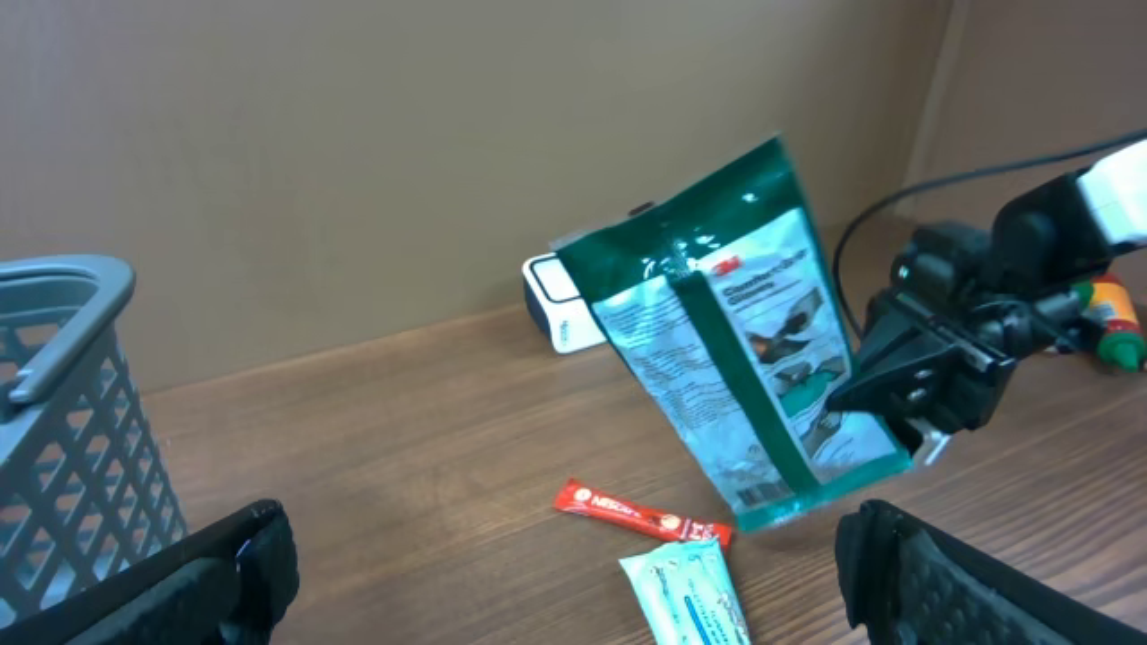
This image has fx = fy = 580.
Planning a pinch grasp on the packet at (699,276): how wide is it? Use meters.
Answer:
0.114
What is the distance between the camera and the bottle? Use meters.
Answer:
0.660
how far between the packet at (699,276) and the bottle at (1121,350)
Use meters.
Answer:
0.669
